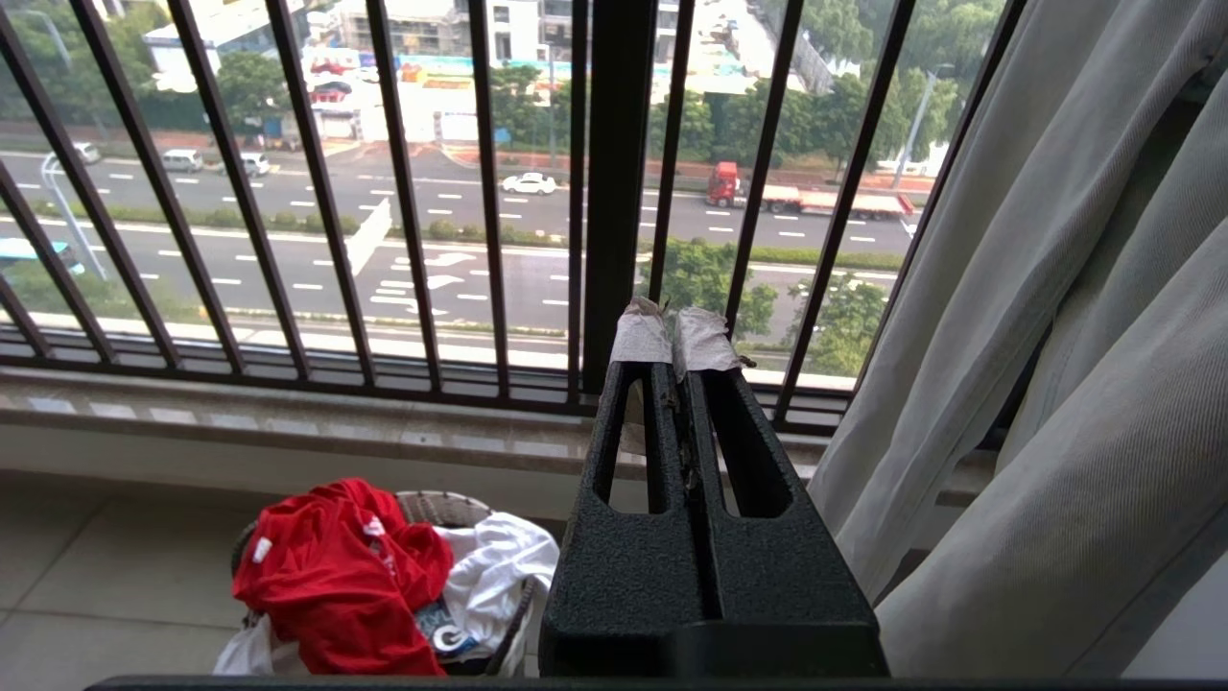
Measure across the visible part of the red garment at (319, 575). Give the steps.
True size ≈ 26.9 cm
Edge pixels: (236, 574), (446, 578)
Size in pixels = √((446 − 236)² + (578 − 574)²) = 210 px
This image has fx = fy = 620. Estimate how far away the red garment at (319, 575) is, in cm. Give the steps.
Distance from the camera = focal length × true size / size in pixels = 620 × 26.9 / 210 = 79.4 cm
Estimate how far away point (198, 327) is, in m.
1.16
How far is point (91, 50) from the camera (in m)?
0.81
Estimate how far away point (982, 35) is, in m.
0.76
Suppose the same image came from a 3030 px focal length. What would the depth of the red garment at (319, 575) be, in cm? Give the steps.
Distance from the camera = focal length × true size / size in pixels = 3030 × 26.9 / 210 = 388.1 cm
